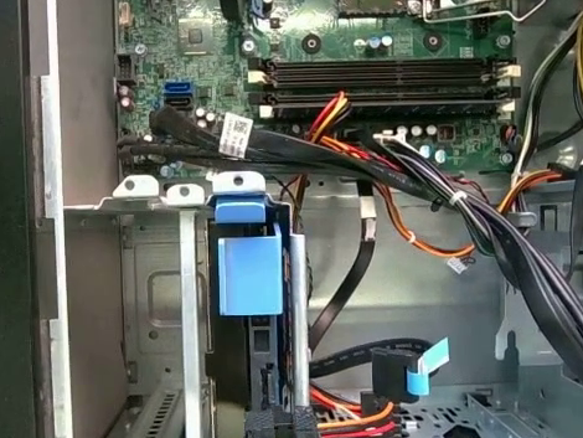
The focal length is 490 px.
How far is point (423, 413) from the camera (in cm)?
30.4
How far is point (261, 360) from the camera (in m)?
0.17
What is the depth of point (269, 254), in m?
0.17
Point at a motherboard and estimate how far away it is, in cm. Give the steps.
Pixel: (311, 15)
Edges: (115, 50), (511, 50)
Apparent span = 511 - 115 = 396 px
Actual span ~ 24.4 cm
Distance = focal length * actual span / apparent span = 490 * 24.4 / 396 = 30.2 cm
